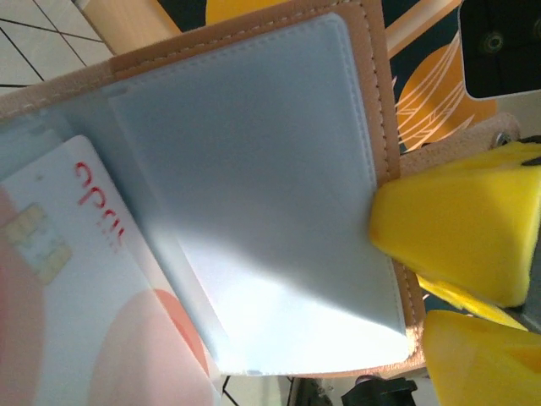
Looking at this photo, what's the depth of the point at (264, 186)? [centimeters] 8.5
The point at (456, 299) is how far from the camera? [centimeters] 9.6
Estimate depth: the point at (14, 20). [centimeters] 42.5
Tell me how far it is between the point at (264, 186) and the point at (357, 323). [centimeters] 5.4
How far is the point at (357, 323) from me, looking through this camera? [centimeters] 10.4
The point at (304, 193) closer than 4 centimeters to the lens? no
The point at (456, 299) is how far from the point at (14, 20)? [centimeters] 56.8
